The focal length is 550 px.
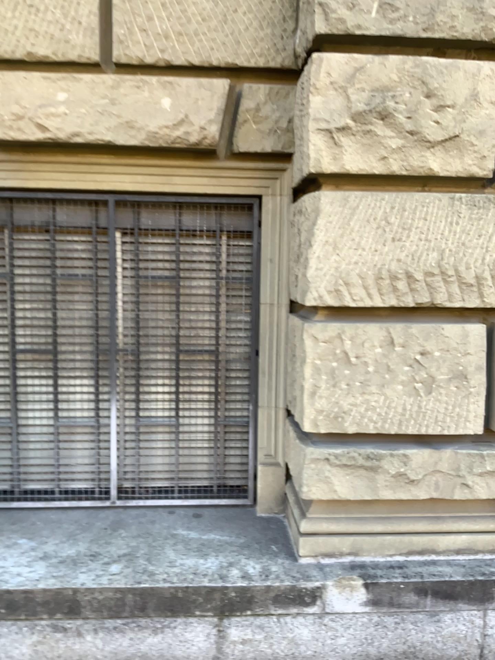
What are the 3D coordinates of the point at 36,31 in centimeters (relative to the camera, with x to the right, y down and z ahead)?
(-90, -125, 237)

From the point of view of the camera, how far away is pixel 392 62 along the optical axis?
2.11 metres

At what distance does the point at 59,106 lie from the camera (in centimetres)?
234

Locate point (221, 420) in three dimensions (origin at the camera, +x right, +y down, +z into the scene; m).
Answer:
(-0.13, 0.50, 2.81)

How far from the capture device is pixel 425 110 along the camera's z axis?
6.91ft

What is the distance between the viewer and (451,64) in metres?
2.12

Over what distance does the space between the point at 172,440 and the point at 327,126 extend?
5.52 ft

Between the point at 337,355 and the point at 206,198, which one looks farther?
the point at 206,198

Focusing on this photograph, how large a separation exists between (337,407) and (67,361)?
1377 millimetres

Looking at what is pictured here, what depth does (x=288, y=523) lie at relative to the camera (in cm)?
252

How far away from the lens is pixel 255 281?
2.70 m

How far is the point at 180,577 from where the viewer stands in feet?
7.05

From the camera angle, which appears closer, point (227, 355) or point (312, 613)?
point (312, 613)

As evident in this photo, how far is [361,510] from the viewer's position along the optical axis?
230cm

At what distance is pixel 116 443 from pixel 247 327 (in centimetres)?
90

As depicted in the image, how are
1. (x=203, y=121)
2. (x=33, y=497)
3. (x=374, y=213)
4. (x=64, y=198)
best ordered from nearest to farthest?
(x=374, y=213), (x=203, y=121), (x=64, y=198), (x=33, y=497)

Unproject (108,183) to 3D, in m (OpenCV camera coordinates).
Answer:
(-0.63, -0.64, 2.52)

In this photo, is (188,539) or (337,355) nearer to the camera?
(337,355)

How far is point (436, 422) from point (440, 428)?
1.3 inches

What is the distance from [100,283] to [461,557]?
6.65 feet

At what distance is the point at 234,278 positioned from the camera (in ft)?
8.94

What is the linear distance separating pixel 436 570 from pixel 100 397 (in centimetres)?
171

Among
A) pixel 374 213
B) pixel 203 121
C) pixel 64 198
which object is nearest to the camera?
pixel 374 213
